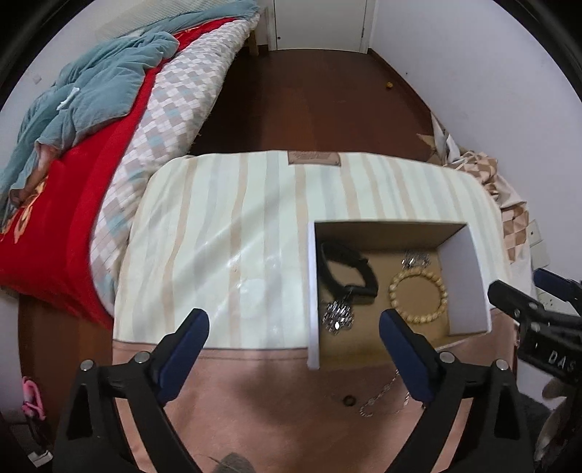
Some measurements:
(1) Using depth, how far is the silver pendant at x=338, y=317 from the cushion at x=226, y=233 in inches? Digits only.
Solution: 6.2
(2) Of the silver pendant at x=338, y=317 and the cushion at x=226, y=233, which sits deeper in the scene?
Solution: cushion
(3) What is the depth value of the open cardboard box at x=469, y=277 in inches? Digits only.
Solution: 7.2
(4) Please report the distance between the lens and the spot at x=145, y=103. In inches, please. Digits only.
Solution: 13.5
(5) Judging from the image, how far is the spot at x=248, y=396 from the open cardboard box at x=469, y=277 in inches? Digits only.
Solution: 10.5
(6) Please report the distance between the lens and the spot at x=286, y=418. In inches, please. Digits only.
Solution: 7.2
